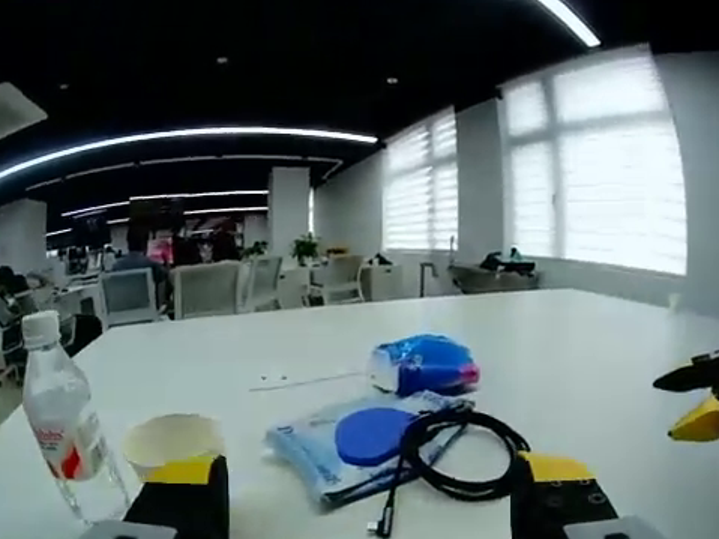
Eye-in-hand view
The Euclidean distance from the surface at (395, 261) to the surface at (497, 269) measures 213.2cm.
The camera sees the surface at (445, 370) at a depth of 41.5cm.
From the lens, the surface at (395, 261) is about 445.1cm away.
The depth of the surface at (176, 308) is 170.5cm.
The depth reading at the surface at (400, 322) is 88.7cm.
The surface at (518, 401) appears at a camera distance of 37.5cm.
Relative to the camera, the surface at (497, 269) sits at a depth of 241.1cm.
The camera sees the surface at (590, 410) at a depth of 32.0cm.
